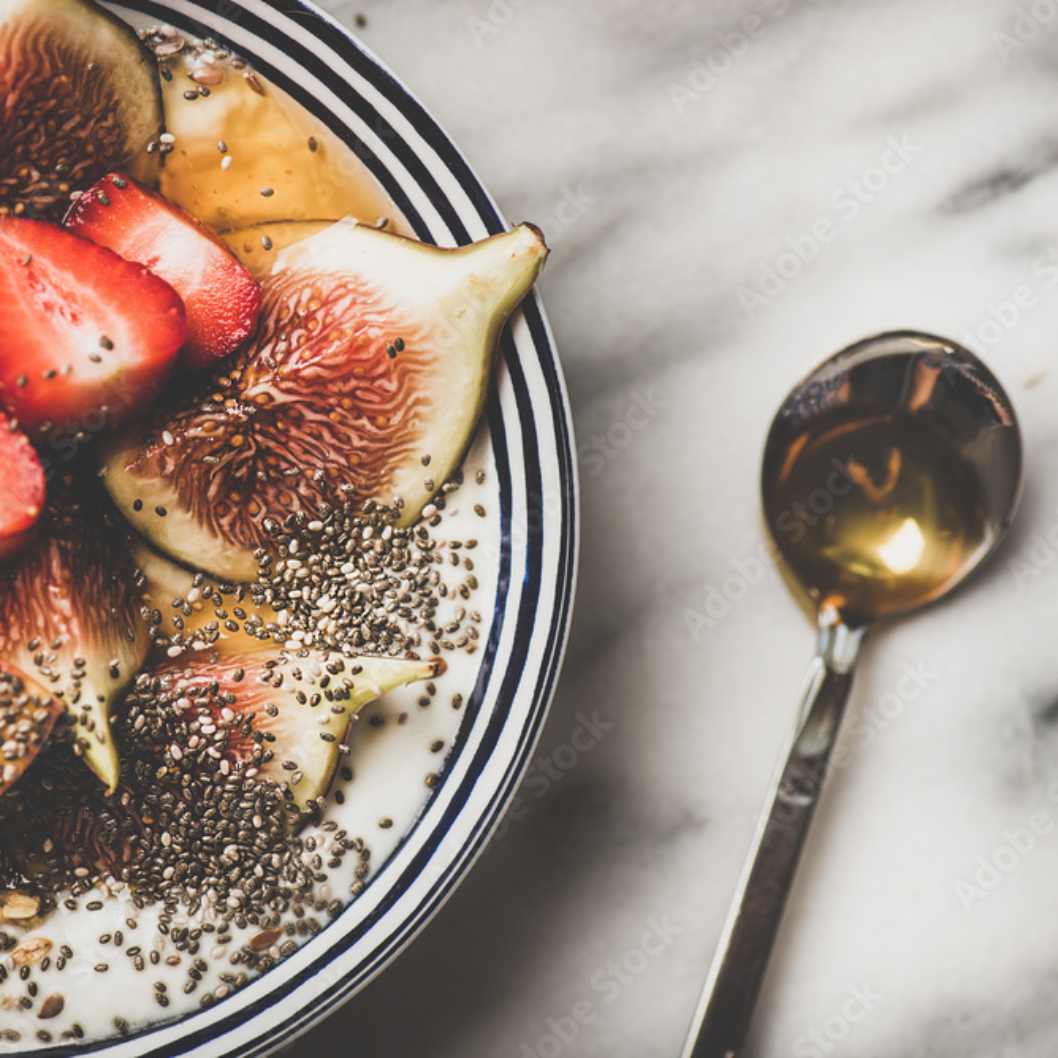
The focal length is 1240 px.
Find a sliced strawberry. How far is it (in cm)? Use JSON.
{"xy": [65, 325], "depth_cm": 13.7}
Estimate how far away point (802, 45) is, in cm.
16.7
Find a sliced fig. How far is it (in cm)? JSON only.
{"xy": [325, 390], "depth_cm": 14.9}
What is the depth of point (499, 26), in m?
0.165
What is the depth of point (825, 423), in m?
0.160
